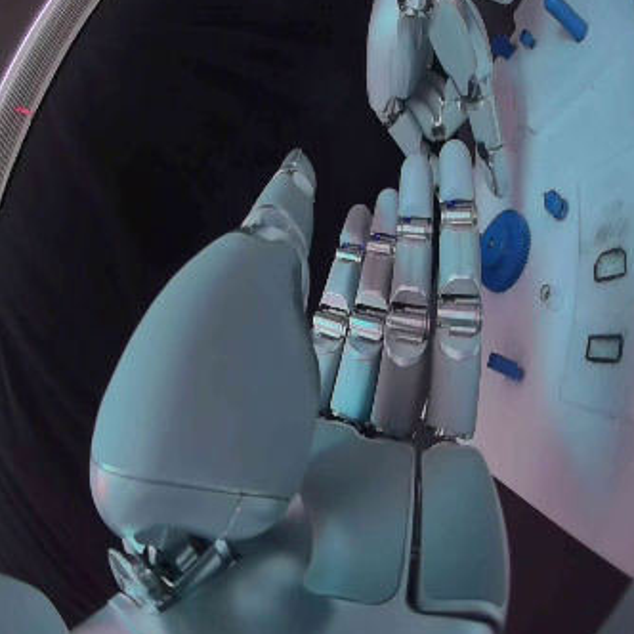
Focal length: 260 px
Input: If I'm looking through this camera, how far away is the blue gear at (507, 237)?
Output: 7.4 in
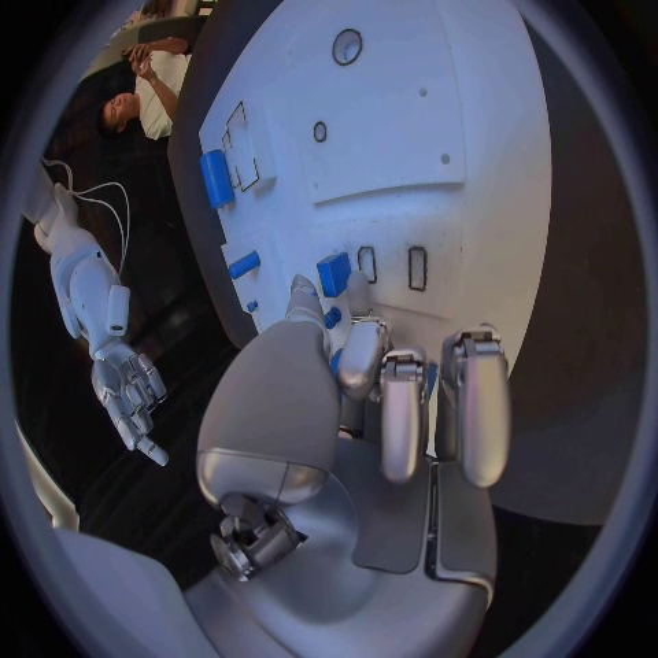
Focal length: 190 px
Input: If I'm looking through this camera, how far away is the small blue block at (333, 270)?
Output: 4.9 in
